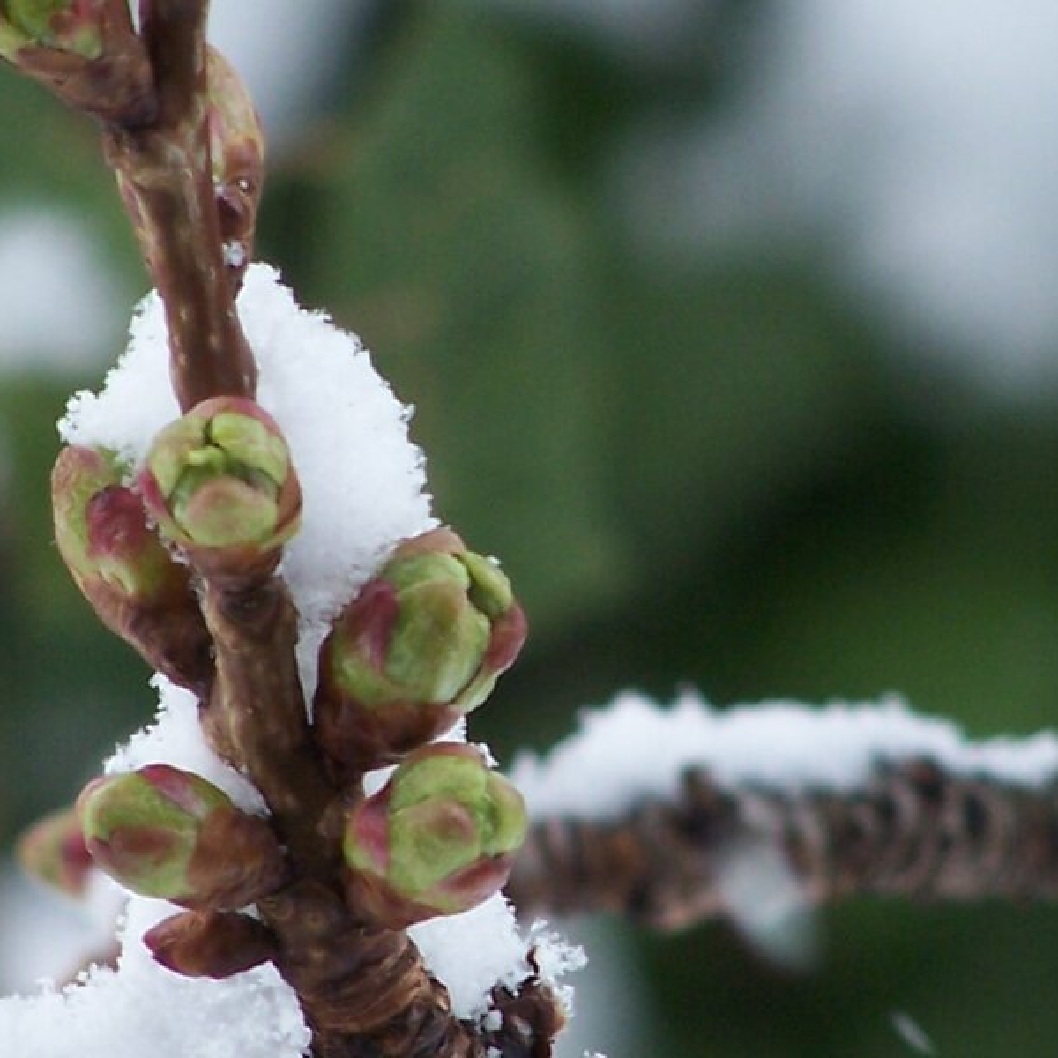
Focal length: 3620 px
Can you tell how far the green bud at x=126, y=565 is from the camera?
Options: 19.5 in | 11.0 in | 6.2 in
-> 6.2 in
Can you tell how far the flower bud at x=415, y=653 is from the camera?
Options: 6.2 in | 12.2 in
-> 6.2 in
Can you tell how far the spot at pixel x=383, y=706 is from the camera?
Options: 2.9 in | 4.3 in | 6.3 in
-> 6.3 in
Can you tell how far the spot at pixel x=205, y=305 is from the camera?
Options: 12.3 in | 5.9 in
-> 5.9 in
